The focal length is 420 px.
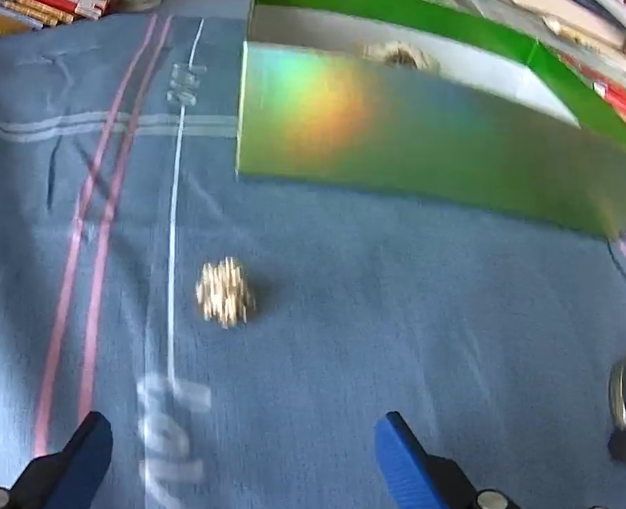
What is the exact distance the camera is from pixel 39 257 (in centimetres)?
15.6

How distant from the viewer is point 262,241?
0.19 metres

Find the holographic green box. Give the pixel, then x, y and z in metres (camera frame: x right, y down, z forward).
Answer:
(412, 147), at (0.050, -0.053, 0.200)

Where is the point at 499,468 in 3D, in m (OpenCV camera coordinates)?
(0.076, 0.078, 0.135)

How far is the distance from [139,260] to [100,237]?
2.4 centimetres

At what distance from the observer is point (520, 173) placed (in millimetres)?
212

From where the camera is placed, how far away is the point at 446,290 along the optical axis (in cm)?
18.8

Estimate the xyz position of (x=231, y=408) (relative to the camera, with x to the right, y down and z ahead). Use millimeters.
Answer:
(-27, 52, 133)

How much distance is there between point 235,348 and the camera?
0.487ft

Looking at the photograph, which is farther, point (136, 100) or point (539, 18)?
point (539, 18)

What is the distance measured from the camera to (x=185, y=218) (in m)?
0.19

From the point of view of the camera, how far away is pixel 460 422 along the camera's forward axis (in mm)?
146

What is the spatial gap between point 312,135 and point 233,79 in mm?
131

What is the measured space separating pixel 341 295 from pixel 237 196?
72 mm

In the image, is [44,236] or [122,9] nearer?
[44,236]

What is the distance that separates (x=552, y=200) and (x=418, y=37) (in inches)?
7.92

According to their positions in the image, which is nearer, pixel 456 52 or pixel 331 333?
pixel 331 333

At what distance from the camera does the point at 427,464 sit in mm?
86
